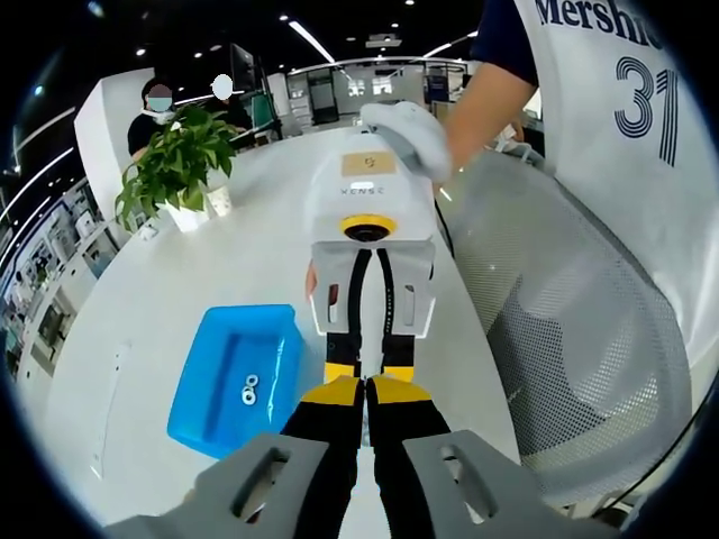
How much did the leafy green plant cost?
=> Can't tell from the photo.
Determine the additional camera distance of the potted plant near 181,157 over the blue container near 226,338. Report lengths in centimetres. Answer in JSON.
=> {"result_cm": 9.3}
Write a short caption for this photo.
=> Two grippers meet tip to tip above a white table in a busy indoor workspace.
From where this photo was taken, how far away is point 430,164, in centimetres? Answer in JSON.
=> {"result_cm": 11.1}
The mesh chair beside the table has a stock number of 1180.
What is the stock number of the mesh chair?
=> The mesh chair's stock number is 1180.
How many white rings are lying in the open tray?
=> There are two white rings in the tray.
